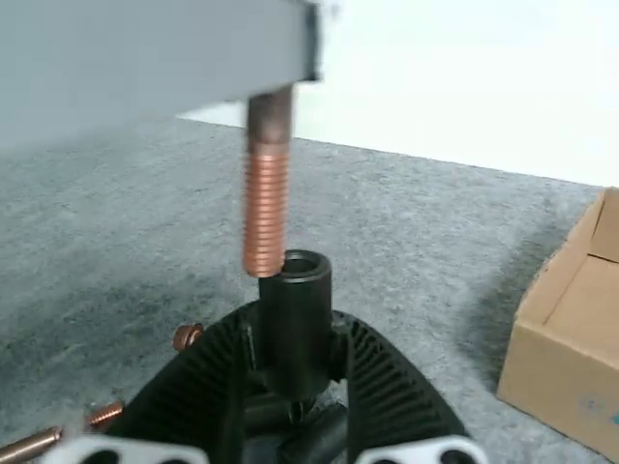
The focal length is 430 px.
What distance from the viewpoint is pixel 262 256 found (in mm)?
106

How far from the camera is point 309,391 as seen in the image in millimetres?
117

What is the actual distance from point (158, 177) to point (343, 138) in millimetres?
204

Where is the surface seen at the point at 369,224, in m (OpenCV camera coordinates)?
(0.038, -0.006, 0.343)

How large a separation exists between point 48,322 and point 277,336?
0.717ft

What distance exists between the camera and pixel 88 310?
27.1 centimetres

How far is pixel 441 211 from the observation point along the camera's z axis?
14.02 inches

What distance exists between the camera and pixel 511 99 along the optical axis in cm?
38.9

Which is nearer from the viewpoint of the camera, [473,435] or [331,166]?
[473,435]

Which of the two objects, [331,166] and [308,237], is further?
[331,166]

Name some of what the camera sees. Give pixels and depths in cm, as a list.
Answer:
- black sleeve [294, 310]: 10.7 cm
- grey carpet [425, 251]: 31.1 cm
- box [572, 320]: 24.8 cm

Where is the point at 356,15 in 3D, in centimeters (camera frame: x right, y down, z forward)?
(3.4, -20.9, 42.2)

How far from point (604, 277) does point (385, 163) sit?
21.9 cm

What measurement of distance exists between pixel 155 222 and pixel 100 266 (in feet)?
0.200

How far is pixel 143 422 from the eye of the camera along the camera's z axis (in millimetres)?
79

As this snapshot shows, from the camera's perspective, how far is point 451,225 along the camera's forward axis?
0.337 meters

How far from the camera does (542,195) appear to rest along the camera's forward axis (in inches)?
14.62

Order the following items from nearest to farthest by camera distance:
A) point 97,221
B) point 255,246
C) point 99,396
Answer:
point 255,246 < point 99,396 < point 97,221
